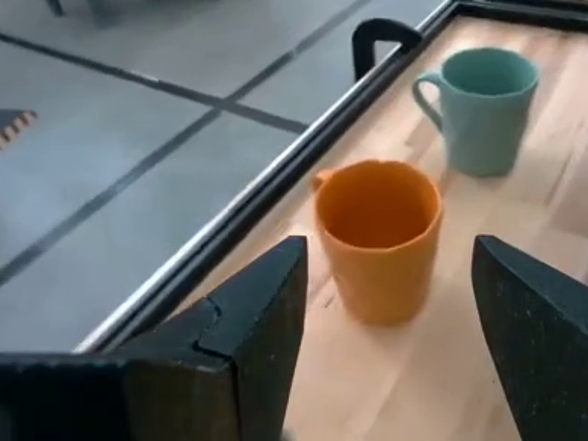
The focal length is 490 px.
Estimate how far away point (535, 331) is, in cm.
7.8
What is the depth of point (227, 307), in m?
0.07
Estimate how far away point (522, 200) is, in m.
0.45
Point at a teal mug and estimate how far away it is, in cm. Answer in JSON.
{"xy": [485, 109], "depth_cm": 42.1}
